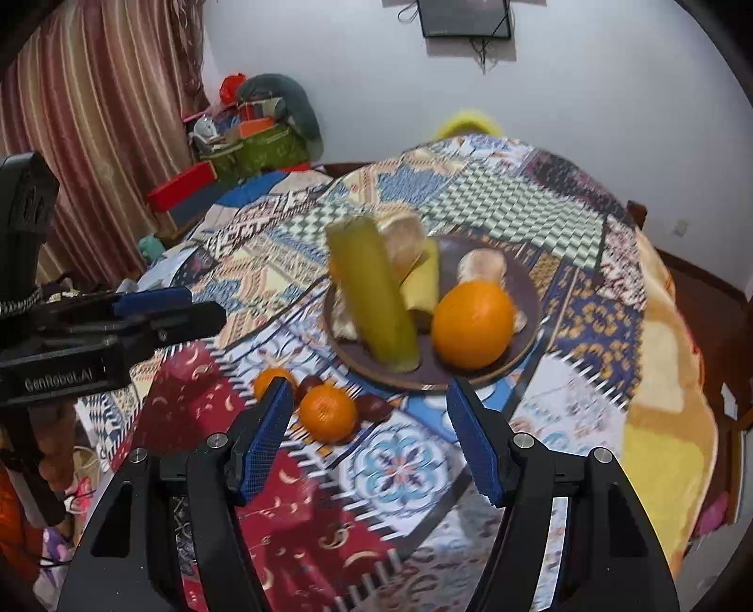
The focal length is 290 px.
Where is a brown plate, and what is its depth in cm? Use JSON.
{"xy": [432, 374], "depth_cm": 20.3}
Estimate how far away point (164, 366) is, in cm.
22.4
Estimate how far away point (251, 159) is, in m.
1.311
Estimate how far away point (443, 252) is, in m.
0.297
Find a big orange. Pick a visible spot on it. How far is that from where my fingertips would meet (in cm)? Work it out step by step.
Where the fingertips would meet: pixel (370, 392), depth ~ 12.9 cm
Big orange: pixel (471, 324), depth ~ 17.4 cm
Ahead = object depth - fingertip depth = 17.4 - 12.9 = 4.5 cm
Right of the fingertips ~ 6.4 cm
Down from the fingertips ~ -2.9 cm
Total distance = sqrt(ahead**2 + right**2 + down**2) = sqrt(4.5**2 + 6.4**2 + (-2.9)**2) = 8.3 cm
